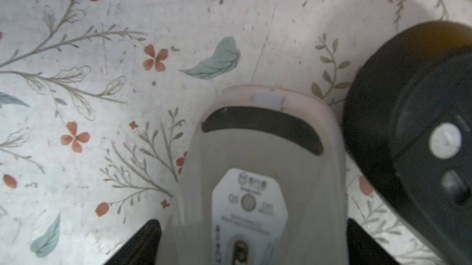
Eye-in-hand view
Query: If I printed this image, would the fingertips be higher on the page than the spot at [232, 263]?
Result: Yes.
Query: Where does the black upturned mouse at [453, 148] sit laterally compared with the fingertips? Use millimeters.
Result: Just about 63 mm right.
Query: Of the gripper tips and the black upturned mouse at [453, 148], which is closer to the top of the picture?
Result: The black upturned mouse at [453, 148] is closer to the top edge than the gripper tips.
